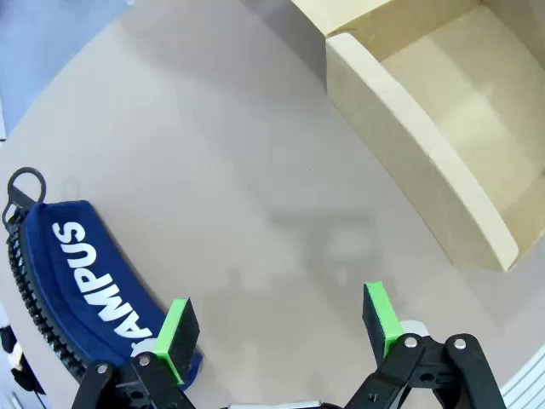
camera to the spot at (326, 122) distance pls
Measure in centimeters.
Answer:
25.5 cm
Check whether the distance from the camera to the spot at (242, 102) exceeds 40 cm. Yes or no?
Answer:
No
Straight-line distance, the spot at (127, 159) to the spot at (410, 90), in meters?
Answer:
0.278 m
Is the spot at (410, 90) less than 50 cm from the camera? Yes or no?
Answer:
Yes
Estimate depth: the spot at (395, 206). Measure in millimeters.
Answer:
239 mm
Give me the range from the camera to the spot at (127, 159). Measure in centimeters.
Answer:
28.2 cm
